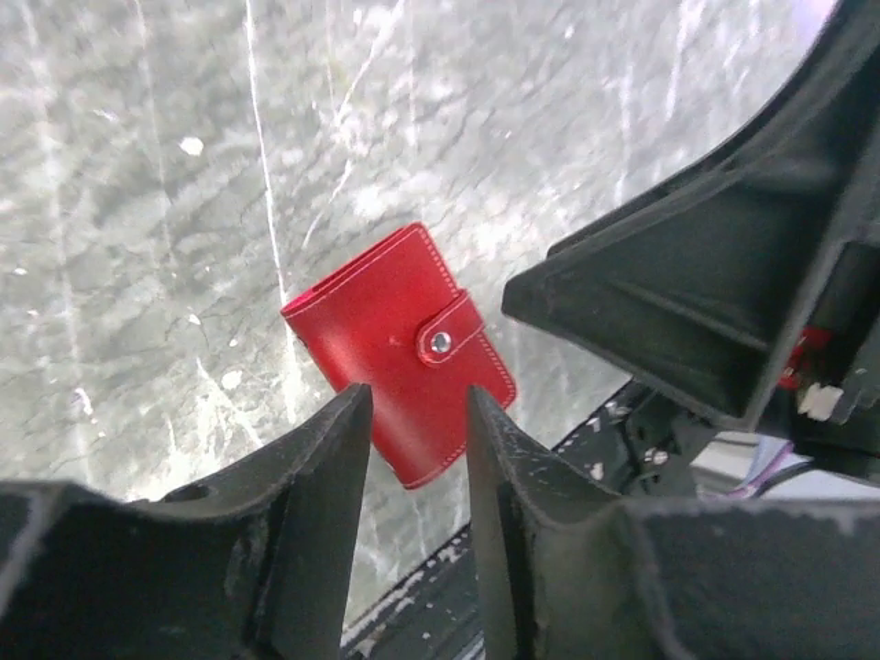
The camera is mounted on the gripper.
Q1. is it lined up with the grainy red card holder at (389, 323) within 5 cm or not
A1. Nope

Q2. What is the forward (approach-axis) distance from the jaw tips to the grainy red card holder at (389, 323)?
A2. 7.7 cm

